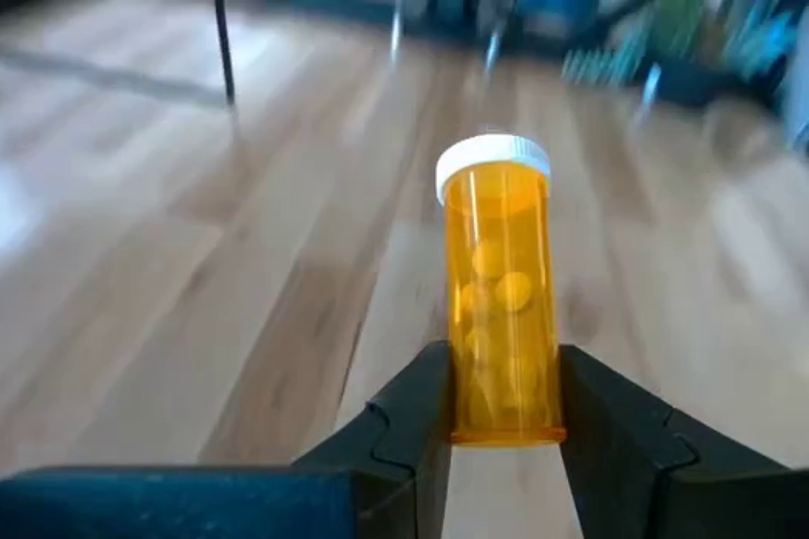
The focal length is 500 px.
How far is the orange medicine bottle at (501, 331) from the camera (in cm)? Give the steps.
Physical size: about 6.5 cm
Edges: (490, 135), (508, 446)
Size in the image = sqrt((508 - 490)^2 + (446 - 135)^2) = 312 px
Distance = focal length * physical size / size in the image = 500 * 6.5 / 312 = 10.4 cm
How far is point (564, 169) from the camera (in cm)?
38.9
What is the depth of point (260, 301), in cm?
24.2
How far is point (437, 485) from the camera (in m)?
0.076
